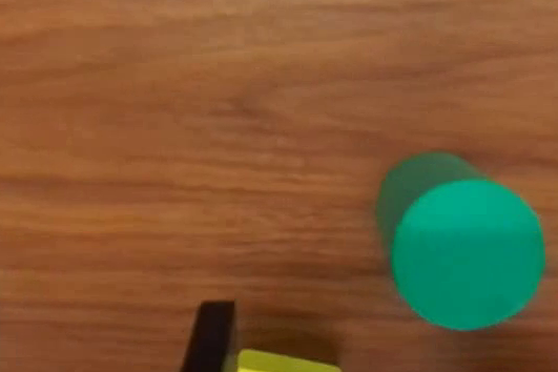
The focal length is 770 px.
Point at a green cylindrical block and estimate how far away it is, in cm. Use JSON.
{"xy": [460, 230], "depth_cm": 15.1}
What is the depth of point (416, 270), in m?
0.153
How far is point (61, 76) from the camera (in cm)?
20.7
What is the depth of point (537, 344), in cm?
21.5
